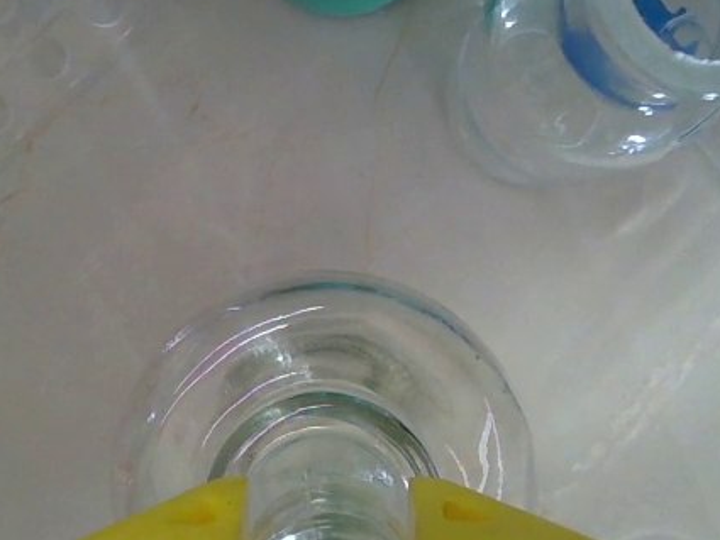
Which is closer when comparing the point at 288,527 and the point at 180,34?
the point at 288,527

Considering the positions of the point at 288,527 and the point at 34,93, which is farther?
the point at 34,93

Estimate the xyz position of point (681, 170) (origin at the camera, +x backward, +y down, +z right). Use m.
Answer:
(-0.169, -0.025, 0.079)

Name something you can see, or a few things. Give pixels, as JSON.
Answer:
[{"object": "glass flask", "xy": [329, 374]}]

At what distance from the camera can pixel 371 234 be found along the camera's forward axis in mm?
166

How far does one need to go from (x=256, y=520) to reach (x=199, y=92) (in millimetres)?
113

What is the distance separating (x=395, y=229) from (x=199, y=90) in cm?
6.0

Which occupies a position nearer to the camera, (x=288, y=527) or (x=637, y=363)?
(x=288, y=527)

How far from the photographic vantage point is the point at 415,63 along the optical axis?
0.542 ft

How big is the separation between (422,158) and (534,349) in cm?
5.5

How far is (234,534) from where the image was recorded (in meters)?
0.076

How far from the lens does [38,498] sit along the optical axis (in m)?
0.164

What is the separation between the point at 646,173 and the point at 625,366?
0.048 metres

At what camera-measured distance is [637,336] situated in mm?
170

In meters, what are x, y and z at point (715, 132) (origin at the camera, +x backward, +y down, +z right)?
(-0.169, -0.034, 0.088)

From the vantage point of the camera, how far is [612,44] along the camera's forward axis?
0.089 m

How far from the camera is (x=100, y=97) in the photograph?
0.162 m

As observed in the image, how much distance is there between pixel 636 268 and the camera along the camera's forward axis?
0.169m
